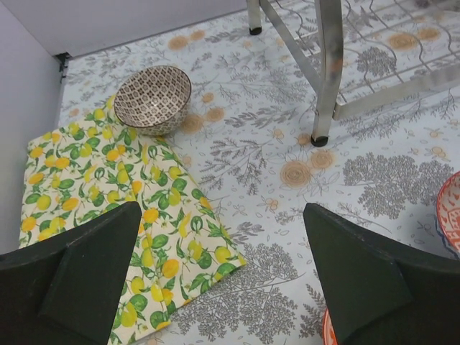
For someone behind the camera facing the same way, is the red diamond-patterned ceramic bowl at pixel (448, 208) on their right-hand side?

yes

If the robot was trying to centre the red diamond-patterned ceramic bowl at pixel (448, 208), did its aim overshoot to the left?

yes

